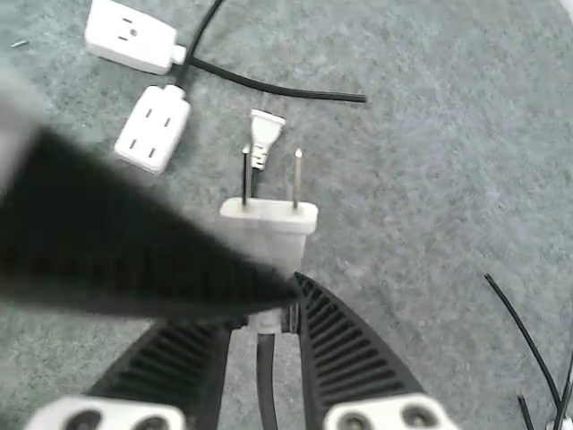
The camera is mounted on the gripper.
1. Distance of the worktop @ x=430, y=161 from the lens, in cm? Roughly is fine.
32
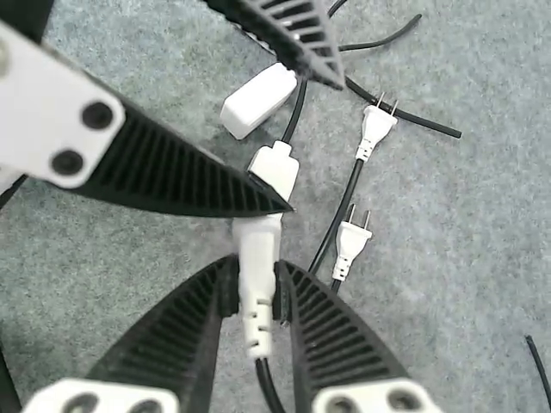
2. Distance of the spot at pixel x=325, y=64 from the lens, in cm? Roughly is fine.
9
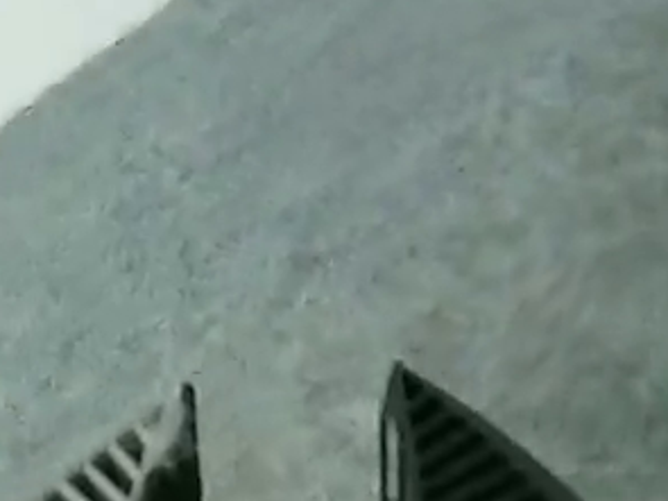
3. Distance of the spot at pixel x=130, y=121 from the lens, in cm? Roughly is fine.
32
